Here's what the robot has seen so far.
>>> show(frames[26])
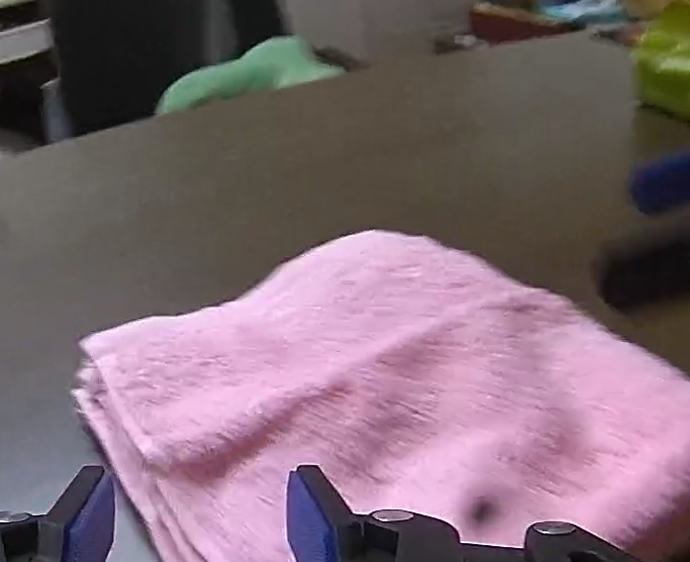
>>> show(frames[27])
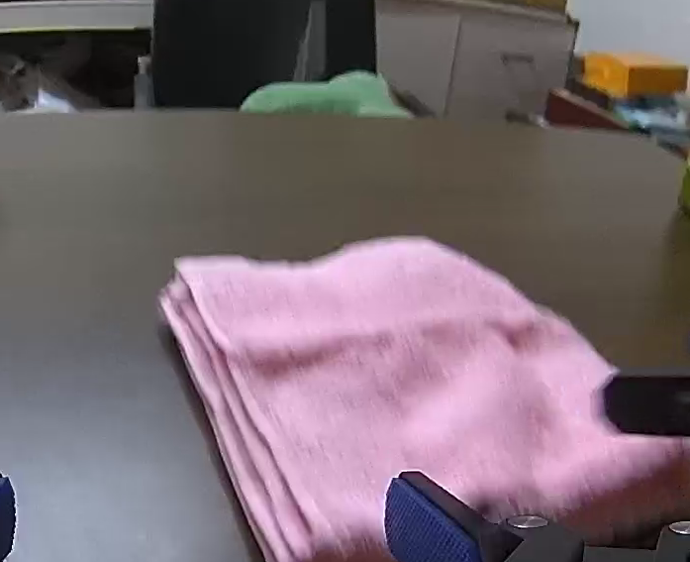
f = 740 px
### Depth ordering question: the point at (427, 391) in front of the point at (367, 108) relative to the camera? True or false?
true

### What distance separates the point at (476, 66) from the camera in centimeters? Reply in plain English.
About 184.5 centimeters.

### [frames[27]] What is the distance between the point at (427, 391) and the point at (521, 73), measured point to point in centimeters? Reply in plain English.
Best guess: 181.7 centimeters.

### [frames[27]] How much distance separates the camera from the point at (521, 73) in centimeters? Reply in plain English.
It's 191.0 centimeters away.

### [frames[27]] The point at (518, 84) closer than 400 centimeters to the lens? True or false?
true

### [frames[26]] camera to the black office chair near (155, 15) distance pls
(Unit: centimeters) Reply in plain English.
Its depth is about 127.1 centimeters.

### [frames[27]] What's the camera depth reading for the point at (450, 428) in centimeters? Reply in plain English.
Roughly 23.5 centimeters from the viewpoint.

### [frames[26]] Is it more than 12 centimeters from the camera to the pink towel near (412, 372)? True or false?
true

